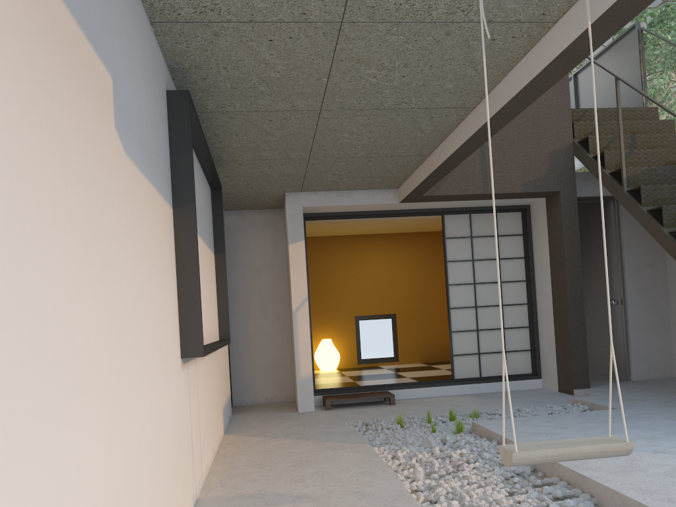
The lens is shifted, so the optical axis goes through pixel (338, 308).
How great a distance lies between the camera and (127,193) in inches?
72.9

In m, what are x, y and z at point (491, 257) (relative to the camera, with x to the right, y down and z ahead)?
(1.72, -0.57, 6.52)

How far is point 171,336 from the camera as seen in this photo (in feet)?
8.34

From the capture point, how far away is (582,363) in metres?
5.80

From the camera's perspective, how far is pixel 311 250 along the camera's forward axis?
9.00m

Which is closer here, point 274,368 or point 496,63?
point 496,63

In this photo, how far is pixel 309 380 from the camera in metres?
5.79

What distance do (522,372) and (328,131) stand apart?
3844 millimetres

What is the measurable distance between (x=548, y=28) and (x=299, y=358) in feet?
12.5

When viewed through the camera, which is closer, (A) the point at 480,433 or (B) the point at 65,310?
(B) the point at 65,310

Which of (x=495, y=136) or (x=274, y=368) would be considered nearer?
(x=495, y=136)

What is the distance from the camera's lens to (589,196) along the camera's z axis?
20.3ft

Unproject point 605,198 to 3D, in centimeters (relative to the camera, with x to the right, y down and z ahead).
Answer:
(287, -118, 624)

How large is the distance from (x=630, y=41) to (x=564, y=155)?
80.6 inches

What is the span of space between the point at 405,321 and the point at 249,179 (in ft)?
15.0

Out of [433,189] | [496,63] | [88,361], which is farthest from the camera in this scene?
[433,189]

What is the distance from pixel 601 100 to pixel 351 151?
4455mm

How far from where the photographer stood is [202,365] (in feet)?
11.8

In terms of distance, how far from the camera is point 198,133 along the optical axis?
334 cm

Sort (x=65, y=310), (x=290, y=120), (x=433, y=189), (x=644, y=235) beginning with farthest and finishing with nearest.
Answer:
1. (x=644, y=235)
2. (x=433, y=189)
3. (x=290, y=120)
4. (x=65, y=310)

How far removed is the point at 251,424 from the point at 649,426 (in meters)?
3.16

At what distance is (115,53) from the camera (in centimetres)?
181

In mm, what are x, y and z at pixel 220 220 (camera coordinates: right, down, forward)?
(-948, -706, 4689)
